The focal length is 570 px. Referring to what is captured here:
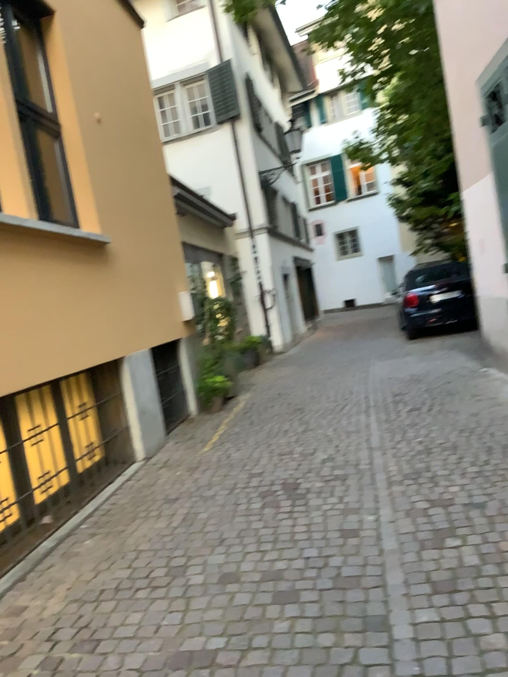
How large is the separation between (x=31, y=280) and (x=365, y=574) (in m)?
2.83

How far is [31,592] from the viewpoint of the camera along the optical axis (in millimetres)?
2963

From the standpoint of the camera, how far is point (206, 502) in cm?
393

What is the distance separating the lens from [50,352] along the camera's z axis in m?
3.98

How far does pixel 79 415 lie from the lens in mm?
4367

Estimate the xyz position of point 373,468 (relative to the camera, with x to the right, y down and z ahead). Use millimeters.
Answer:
(877, 999, 4133)

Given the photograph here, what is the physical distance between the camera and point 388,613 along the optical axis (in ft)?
7.64

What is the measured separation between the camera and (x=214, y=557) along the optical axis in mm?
3049

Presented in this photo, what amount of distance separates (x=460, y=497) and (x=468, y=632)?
4.23 feet

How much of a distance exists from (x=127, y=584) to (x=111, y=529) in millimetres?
823

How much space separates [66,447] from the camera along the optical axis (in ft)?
13.7

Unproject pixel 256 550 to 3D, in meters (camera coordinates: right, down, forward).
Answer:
(0.02, 1.19, 3.07)

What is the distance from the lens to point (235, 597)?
2.62 meters

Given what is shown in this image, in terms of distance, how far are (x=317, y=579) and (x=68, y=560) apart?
1.51 meters

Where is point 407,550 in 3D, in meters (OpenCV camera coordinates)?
(0.77, 1.09, 2.82)

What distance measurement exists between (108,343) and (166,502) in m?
1.59

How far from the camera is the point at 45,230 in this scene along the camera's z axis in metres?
4.16
